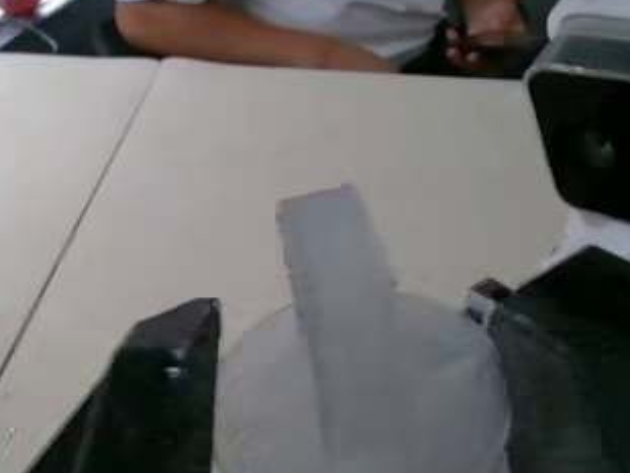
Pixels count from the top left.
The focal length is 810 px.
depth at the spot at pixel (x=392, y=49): 41.2 in
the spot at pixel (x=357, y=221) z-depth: 4.4 in
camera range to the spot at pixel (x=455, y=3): 43.4 in
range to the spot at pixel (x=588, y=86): 5.9 in
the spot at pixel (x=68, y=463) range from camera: 2.8 in
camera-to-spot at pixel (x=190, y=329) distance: 3.5 in
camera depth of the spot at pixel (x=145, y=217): 19.3 in
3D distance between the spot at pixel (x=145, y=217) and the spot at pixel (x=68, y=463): 16.9 in
